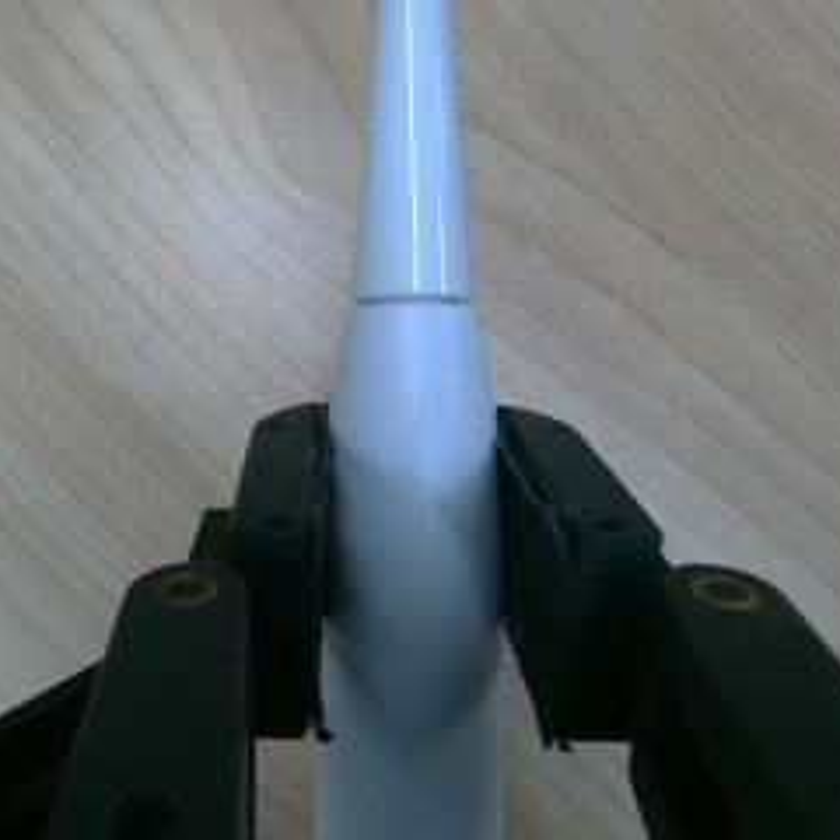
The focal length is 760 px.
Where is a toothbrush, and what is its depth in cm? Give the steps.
Position in the image: (411, 649)
Opposite edges: (330, 418), (491, 423)
Span in the image = √((491 − 330)² + (423 − 418)²) = 161 px
Actual span ≈ 2.0 cm
Distance = focal length × actual span / span in the image = 760 × 2.0 / 161 = 9.4 cm
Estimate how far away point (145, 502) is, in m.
0.130
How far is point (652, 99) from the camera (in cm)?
13.4
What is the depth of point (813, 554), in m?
0.127
